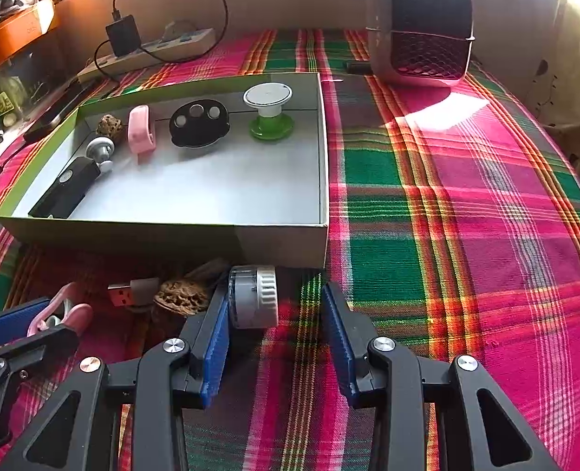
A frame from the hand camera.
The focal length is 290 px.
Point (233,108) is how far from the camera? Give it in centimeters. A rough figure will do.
22 centimeters.
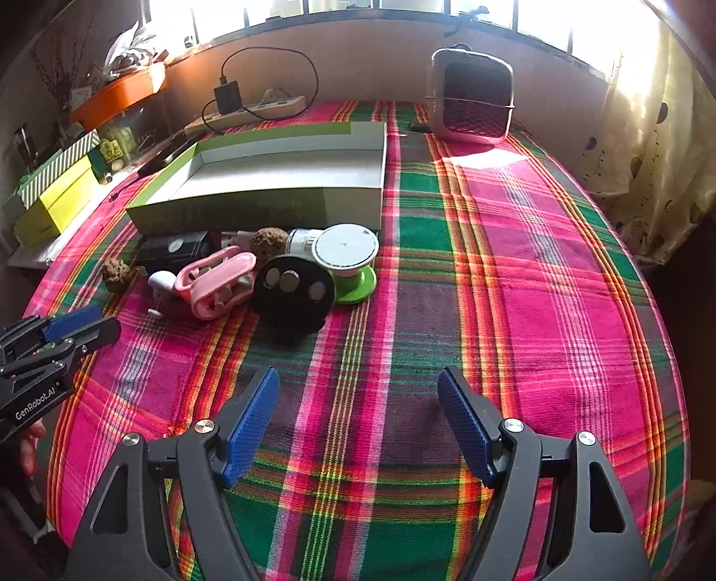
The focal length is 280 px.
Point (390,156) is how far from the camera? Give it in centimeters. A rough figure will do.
27 centimeters.
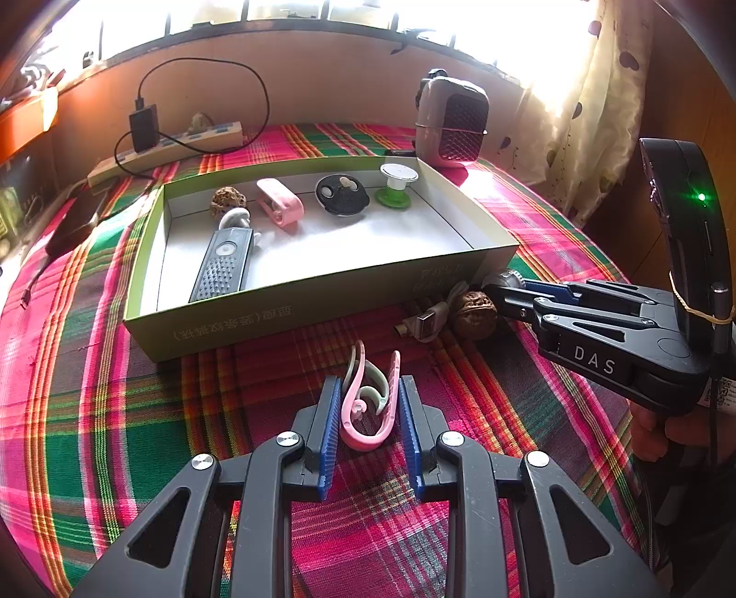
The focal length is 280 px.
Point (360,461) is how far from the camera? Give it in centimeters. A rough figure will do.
11 centimeters.
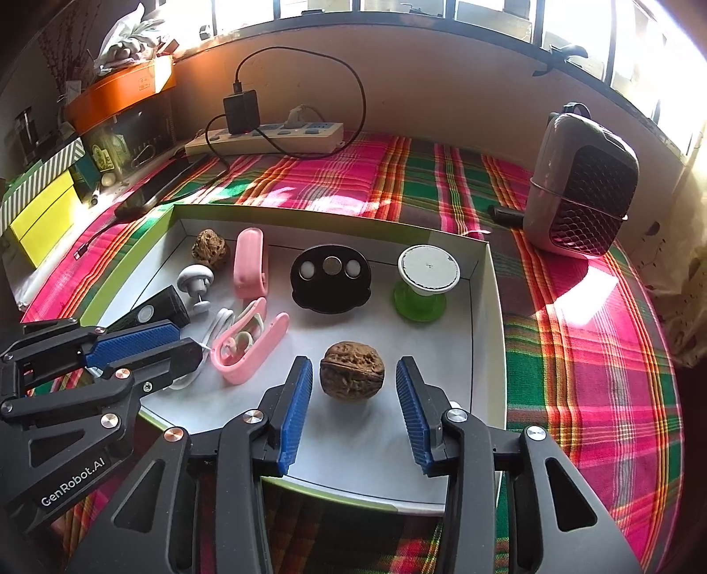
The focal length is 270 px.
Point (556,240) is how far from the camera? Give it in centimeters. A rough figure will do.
19 centimeters.
